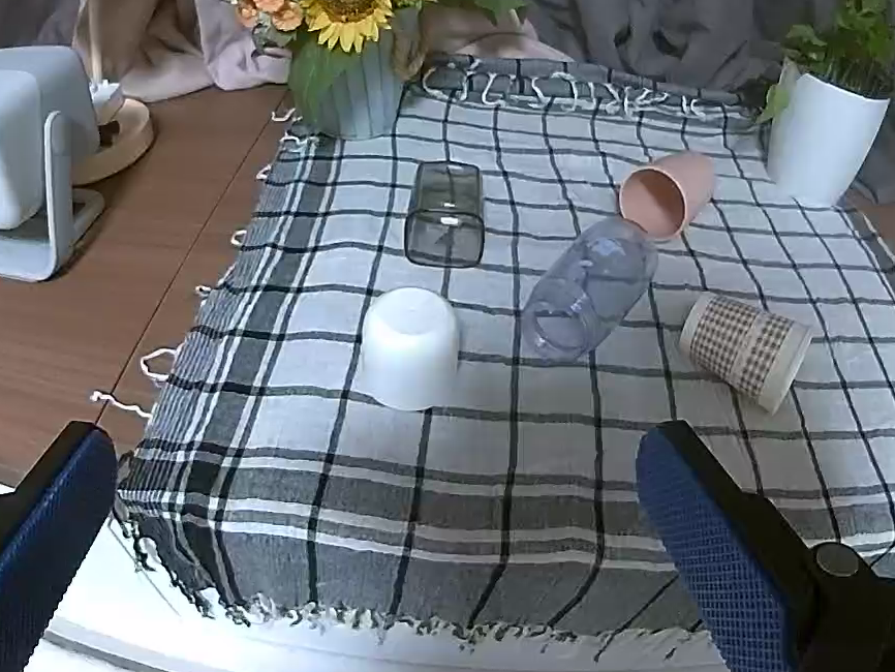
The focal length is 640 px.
**The checked cloth at (277, 493) lands on which side, right or left, if the image is flipped top-to-bottom?**
left

**If the robot exchanged the positions of the white cup at (409, 335) and the checked paper cup at (753, 348), would the white cup at (409, 335) appear on the right or left of the checked paper cup at (753, 348)?**
right

**In the camera image, the white cup at (409, 335) is present on which side of the checked paper cup at (753, 348): right or left?**
left

